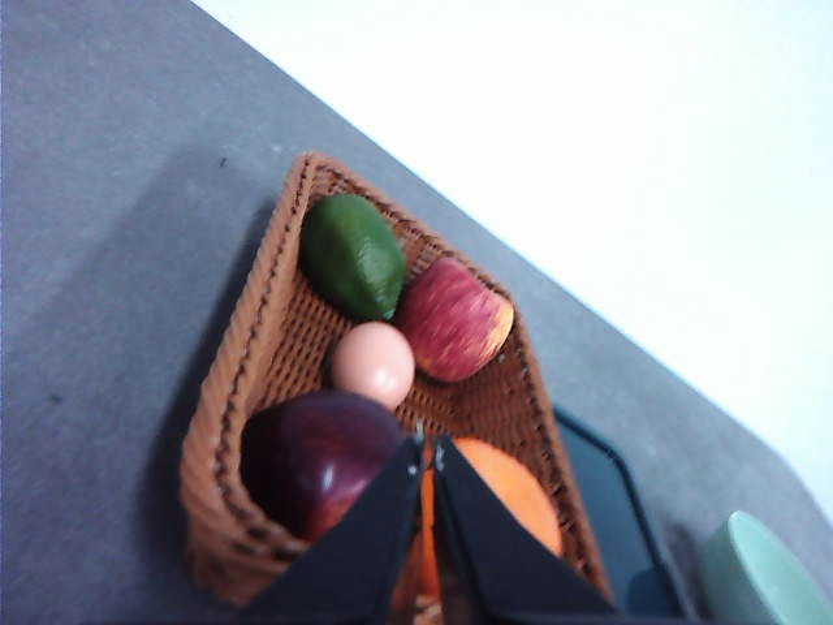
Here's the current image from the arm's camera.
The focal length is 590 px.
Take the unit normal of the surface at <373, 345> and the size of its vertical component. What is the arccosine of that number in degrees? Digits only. 24
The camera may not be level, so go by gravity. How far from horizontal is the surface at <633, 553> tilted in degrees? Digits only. 2
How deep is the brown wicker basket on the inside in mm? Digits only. 56
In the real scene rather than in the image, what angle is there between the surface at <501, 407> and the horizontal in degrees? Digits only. 65
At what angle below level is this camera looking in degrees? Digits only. 25
